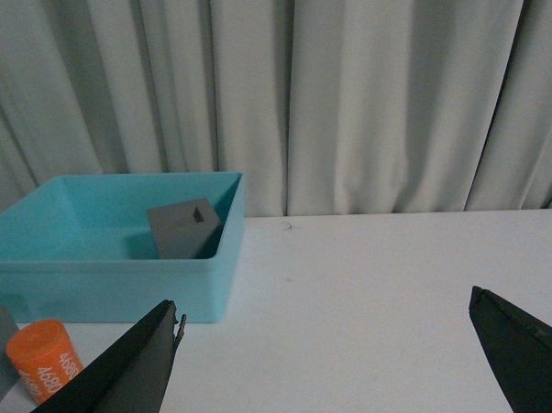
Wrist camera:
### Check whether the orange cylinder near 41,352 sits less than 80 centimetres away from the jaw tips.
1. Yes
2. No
1. Yes

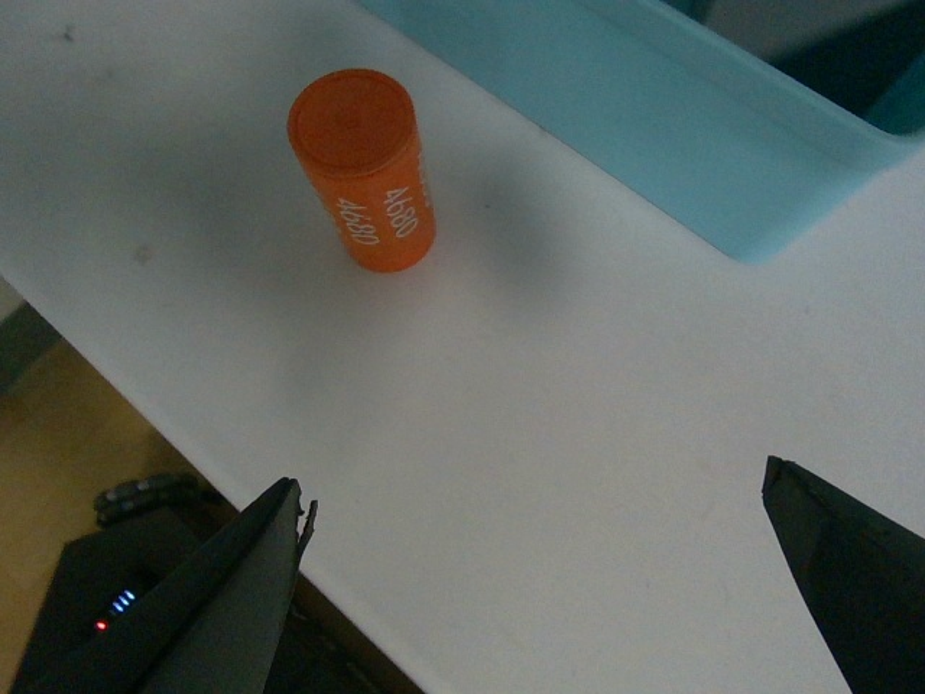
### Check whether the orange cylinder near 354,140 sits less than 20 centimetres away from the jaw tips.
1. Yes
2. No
1. Yes

